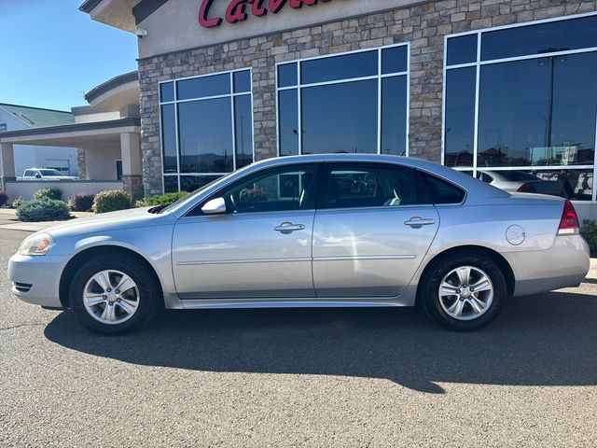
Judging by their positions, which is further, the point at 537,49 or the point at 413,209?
the point at 537,49

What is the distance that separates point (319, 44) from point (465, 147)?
427 cm

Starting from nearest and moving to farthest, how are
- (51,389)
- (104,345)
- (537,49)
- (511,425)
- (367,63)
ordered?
(511,425)
(51,389)
(104,345)
(537,49)
(367,63)

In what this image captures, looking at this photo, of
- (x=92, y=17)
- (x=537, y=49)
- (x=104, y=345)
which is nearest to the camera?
(x=104, y=345)

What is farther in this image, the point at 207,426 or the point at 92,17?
the point at 92,17

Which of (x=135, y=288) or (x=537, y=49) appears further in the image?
(x=537, y=49)

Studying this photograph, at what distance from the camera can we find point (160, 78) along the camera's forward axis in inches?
538

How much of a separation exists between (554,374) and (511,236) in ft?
4.17

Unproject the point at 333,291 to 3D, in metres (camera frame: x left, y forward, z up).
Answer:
(-0.33, 4.29, -0.64)

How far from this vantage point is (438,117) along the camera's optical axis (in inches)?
390

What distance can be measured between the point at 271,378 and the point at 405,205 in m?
1.99

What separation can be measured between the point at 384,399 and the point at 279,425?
769mm

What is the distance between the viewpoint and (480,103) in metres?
9.54

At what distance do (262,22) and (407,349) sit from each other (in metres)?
10.1

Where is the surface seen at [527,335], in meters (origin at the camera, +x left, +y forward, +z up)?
(-2.13, 4.25, -1.04)

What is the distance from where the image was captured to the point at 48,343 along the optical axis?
13.7 ft

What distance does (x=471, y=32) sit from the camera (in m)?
9.41

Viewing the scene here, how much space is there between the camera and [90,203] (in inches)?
721

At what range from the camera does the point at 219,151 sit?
13016mm

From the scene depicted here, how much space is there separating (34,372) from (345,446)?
2.54 meters

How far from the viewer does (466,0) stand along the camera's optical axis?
369 inches

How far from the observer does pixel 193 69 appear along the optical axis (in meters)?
13.0

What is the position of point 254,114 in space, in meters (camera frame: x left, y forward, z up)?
(1.17, 12.09, 2.90)
